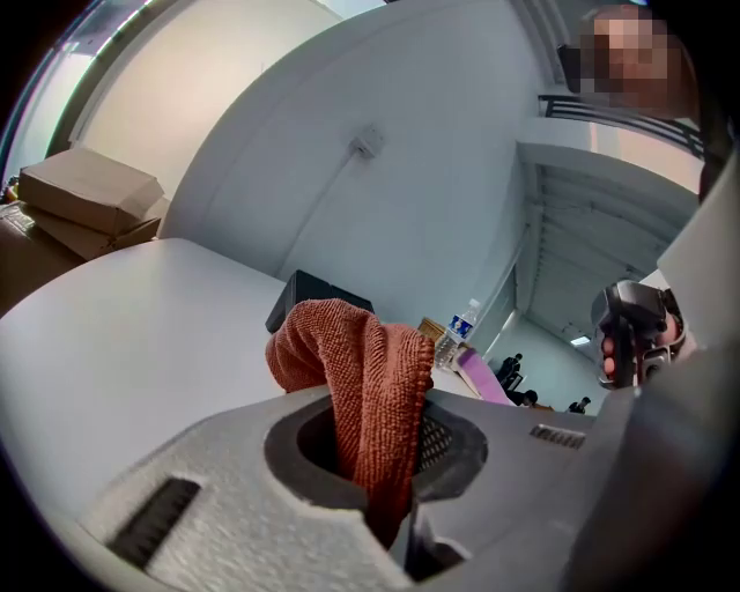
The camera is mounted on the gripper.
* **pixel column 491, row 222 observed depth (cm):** 104
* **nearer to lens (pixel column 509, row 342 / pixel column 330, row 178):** pixel column 330, row 178
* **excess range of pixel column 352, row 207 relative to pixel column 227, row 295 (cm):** 28
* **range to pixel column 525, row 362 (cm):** 347
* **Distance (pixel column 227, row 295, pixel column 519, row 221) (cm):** 218
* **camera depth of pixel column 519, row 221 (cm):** 135
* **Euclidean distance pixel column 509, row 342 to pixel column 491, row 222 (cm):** 440
